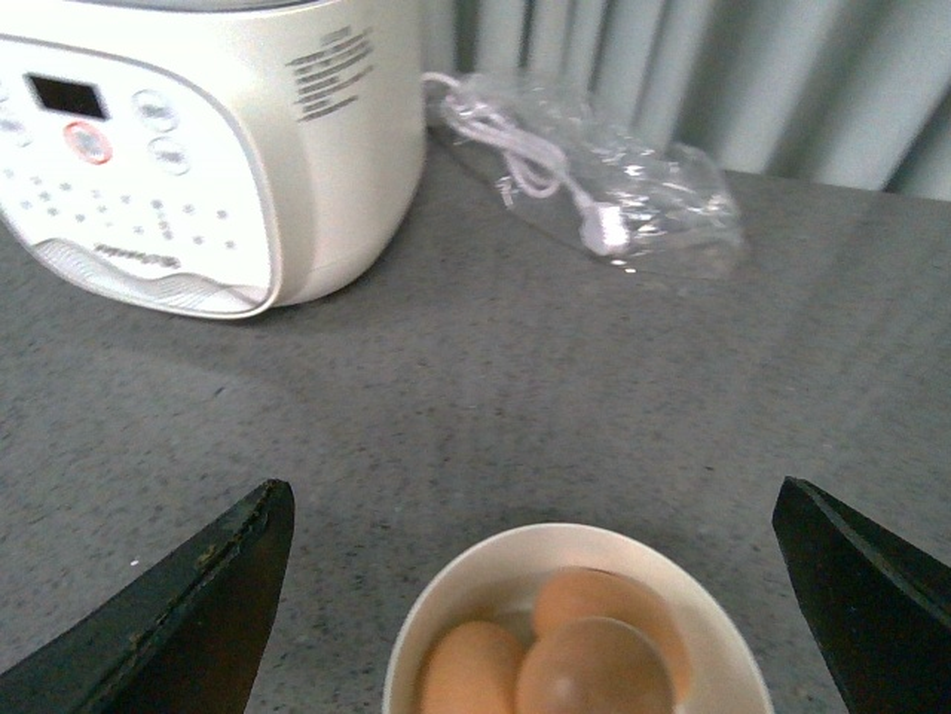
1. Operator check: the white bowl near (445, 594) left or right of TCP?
left
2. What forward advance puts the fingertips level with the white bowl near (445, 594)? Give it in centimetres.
approx. 5.7 centimetres
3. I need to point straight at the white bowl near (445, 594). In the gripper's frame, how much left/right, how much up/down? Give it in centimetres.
1.9 centimetres left, then 9.6 centimetres down
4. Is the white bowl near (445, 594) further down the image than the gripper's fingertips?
yes
